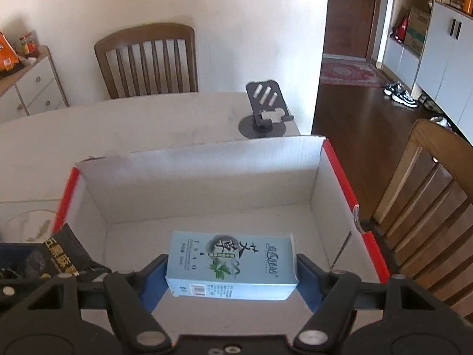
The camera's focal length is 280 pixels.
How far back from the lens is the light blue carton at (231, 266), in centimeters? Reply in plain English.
From where the picture was taken, the light blue carton at (231, 266) is about 11.4 cm away.
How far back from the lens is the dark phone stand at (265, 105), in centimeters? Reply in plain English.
From where the picture was taken, the dark phone stand at (265, 105) is about 39.2 cm away.
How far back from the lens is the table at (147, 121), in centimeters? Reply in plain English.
From where the picture was taken, the table at (147, 121) is about 46.5 cm away.
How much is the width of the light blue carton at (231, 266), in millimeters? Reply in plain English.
The light blue carton at (231, 266) has a width of 29 mm.
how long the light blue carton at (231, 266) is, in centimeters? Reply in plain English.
Lengthwise, the light blue carton at (231, 266) comes in at around 5.6 cm.
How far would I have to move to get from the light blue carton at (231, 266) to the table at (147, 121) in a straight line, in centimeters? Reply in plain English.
A string stretched from the light blue carton at (231, 266) to the table at (147, 121) would measure 41.9 cm.
